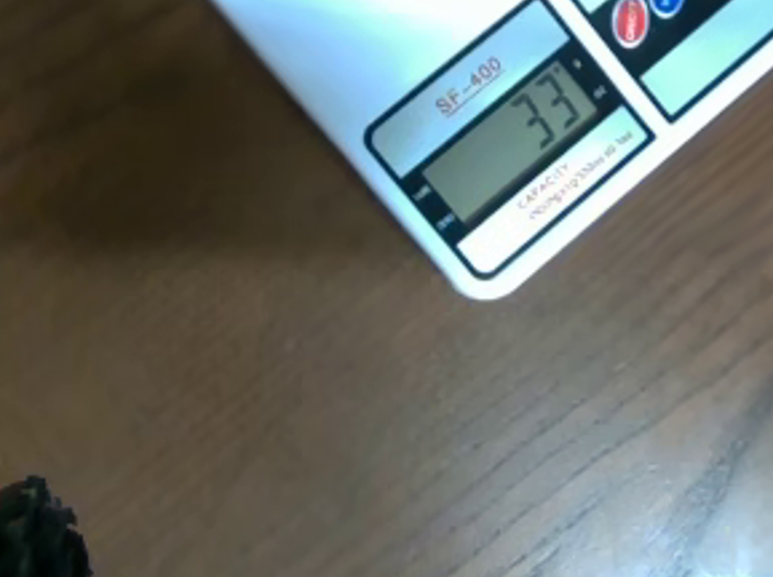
1. How much is the width of the display @ (546, 113), in centimeters?
around 2.0 cm
2. Longest side of the display @ (546, 113) — how long, in centimeters?
around 5.1 cm
3. In this picture, how far from the camera is the display @ (546, 113), in centimeters?
around 25.3 cm
4. What's the camera depth reading for the scale @ (512, 46), in centimeters?
around 25.2 cm
